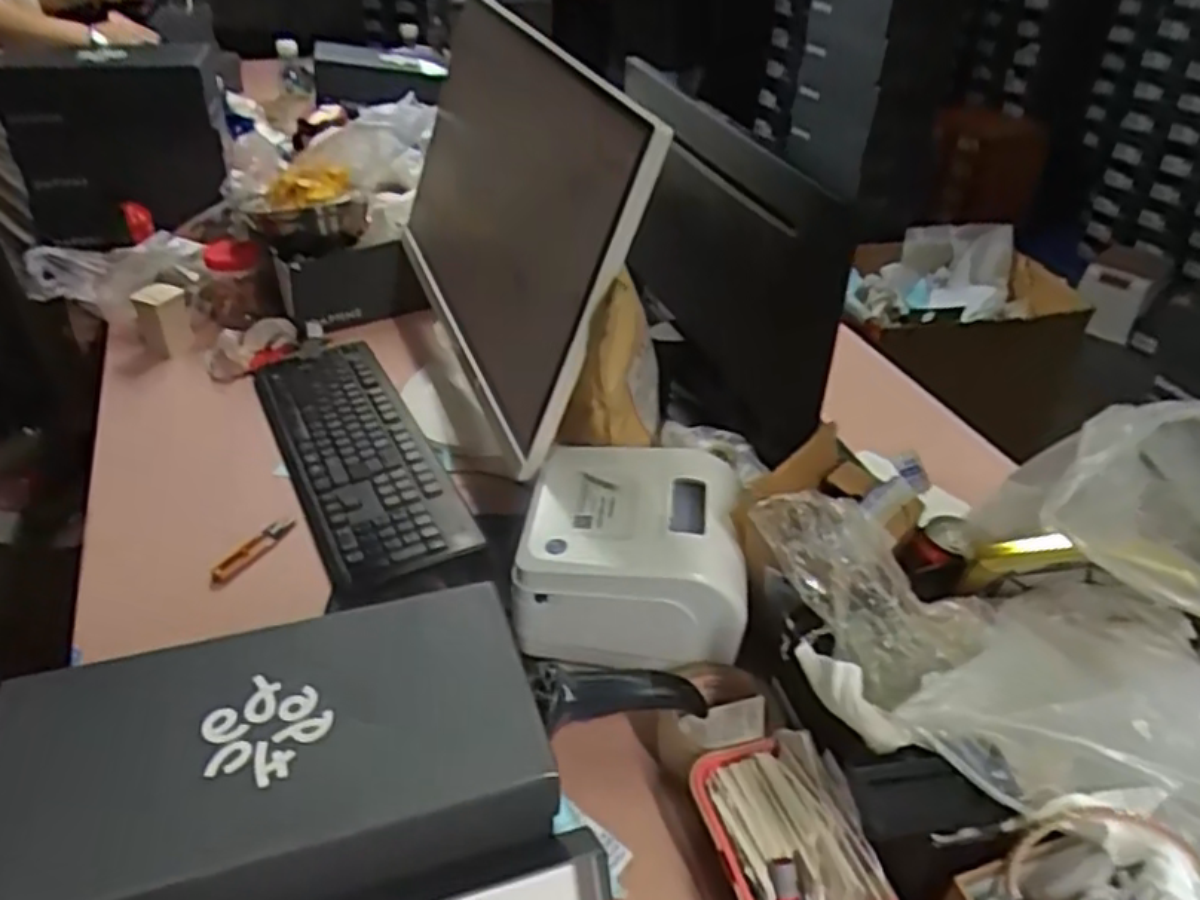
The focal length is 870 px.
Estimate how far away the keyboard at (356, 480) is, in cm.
97.1
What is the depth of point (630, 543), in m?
0.72
